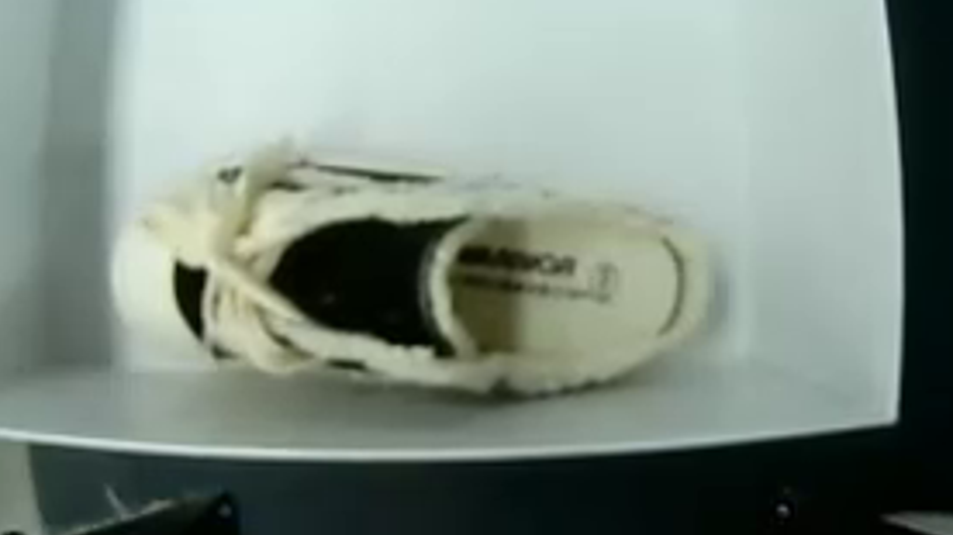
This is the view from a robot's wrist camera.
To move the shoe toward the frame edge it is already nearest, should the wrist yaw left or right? Right.
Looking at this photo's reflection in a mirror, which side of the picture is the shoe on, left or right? Right.
